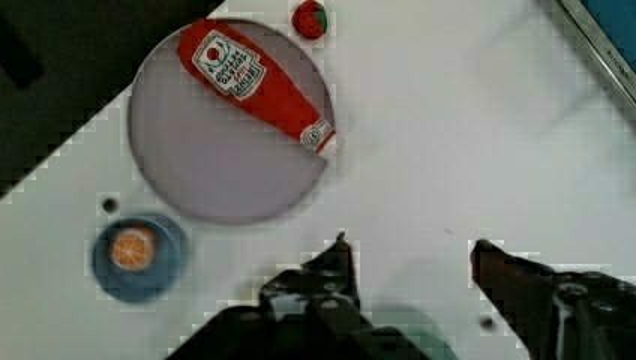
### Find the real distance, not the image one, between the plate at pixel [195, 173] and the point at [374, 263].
approximately 252 millimeters

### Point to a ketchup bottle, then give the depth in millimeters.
[251, 86], 543 millimeters

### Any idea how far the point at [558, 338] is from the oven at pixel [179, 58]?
no oven in this image

